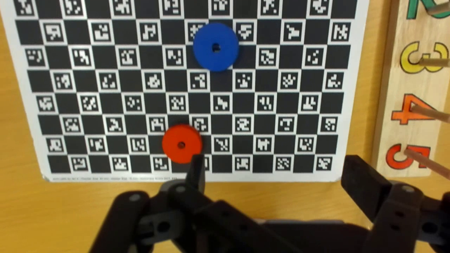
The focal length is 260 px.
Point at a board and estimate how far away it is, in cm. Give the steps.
Position in the image: (116, 83)
Edge pixels: (20, 90), (354, 90)
Size in pixels = 354 − 20 = 334 px
Actual size ≈ 29.8 cm
Distance = focal length × actual size / size in pixels = 260 × 29.8 / 334 = 23.2 cm
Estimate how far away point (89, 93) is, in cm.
23.2
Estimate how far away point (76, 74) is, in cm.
22.6
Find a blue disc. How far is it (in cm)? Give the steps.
Position in the image: (216, 43)
Edge pixels: (215, 23), (215, 71)
Size in pixels = 71 − 23 = 48 px
Actual size ≈ 3.7 cm
Distance = focal length × actual size / size in pixels = 260 × 3.7 / 48 = 20.0 cm
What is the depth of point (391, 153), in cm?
24.6
